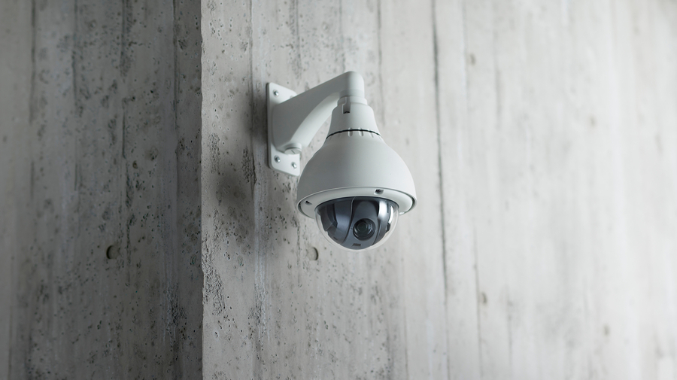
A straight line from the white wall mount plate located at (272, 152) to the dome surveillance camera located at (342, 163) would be 22 centimeters long.
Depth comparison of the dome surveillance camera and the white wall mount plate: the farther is the white wall mount plate.
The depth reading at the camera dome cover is 112 centimeters.
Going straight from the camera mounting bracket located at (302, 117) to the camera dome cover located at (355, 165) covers 20 centimeters.
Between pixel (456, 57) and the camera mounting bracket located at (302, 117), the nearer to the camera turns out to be the camera mounting bracket located at (302, 117).
